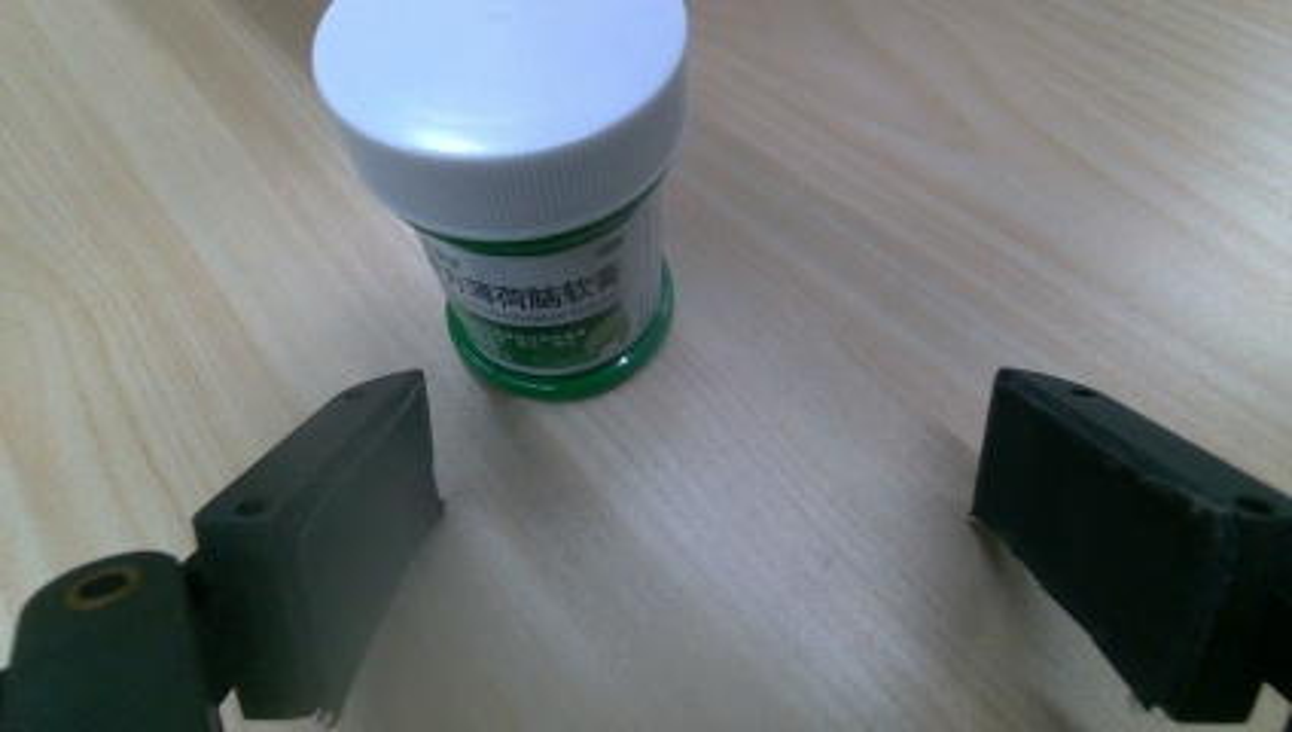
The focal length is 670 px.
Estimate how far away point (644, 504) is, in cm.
10.3
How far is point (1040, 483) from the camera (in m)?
0.076
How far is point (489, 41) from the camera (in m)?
0.069
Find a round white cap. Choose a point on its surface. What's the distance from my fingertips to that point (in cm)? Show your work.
Where the fingertips would meet: pixel (697, 404), depth ≈ 11.2 cm
Round white cap: pixel (504, 99), depth ≈ 6.5 cm
Ahead = object depth - fingertip depth = 6.5 - 11.2 = -4.7 cm
Right of the fingertips ≈ -2.3 cm
Down from the fingertips ≈ -3.3 cm
Straight-line distance = √(ahead² + right² + down²) = √((-4.7)² + (-2.3)² + (-3.3)²) = 6.2 cm
